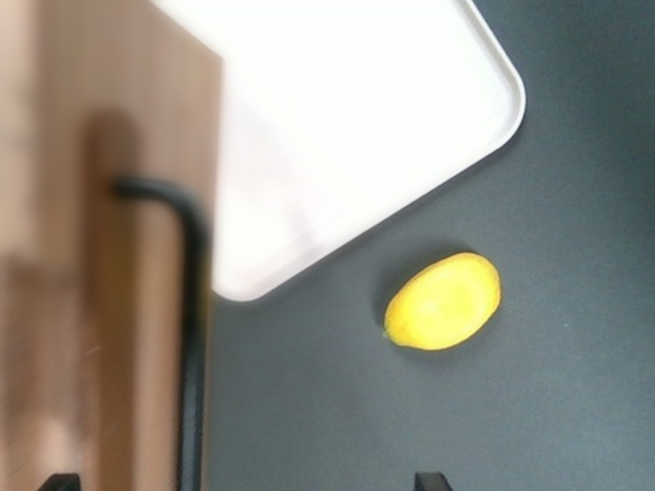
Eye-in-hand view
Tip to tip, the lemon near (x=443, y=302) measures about 8.4 centimeters.
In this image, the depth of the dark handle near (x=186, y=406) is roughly 17.1 centimeters.
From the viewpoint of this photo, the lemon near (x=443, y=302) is 38.2 centimeters away.
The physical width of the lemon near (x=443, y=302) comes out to 5.6 centimeters.
